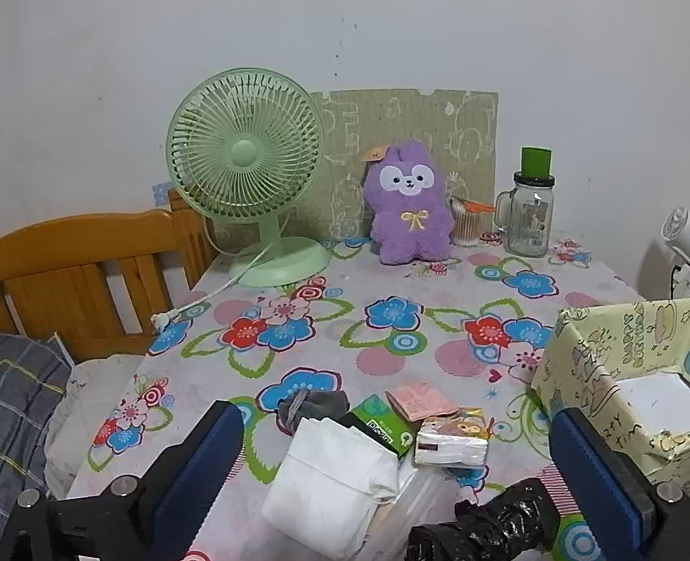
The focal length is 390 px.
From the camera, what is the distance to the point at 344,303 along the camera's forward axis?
0.536 m

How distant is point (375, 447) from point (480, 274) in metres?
0.412

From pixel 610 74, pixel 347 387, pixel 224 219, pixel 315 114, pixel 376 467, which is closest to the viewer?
pixel 376 467

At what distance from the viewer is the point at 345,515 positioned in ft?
0.706

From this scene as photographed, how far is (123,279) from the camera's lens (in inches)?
30.86

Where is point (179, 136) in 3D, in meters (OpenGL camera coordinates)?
(-0.227, 0.193, -0.466)

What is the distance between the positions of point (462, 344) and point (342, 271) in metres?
0.267

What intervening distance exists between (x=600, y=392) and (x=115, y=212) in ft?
2.900

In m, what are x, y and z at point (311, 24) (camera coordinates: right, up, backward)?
(-0.076, 0.463, -0.593)

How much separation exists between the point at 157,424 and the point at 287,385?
0.145m

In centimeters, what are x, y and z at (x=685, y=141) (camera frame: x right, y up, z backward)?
(82.5, 36.4, -63.6)

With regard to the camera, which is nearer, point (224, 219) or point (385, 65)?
point (224, 219)

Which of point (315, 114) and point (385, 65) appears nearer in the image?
point (315, 114)

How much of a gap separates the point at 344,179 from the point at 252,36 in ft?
1.097

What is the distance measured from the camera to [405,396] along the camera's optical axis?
324 mm

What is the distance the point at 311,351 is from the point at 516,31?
2.234ft

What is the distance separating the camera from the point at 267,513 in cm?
23.4

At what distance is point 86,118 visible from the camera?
64.4 centimetres

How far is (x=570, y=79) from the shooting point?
2.014ft

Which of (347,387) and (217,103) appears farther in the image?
(217,103)

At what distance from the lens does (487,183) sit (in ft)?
2.364

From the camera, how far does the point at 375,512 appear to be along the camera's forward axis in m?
0.229

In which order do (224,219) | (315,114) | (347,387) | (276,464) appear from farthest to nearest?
(224,219) → (315,114) → (347,387) → (276,464)
